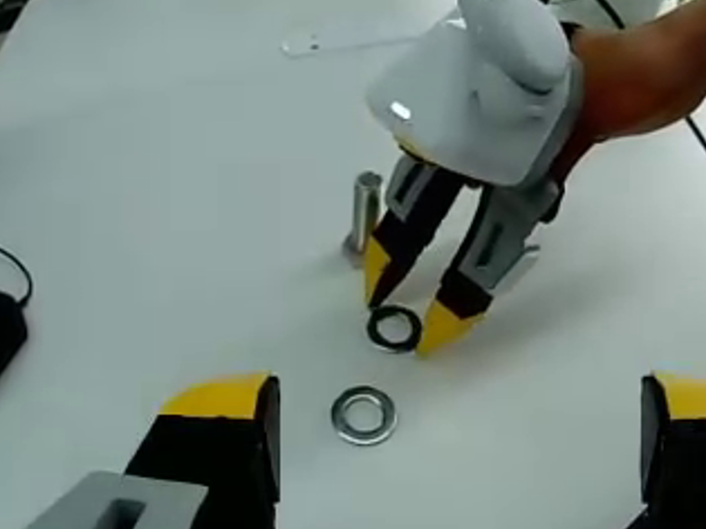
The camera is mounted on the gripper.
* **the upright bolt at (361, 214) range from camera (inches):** 12.0
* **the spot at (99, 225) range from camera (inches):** 13.8
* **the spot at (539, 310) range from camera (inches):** 12.2
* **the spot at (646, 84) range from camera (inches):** 6.9
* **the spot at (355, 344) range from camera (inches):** 11.6
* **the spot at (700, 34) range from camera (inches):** 6.4
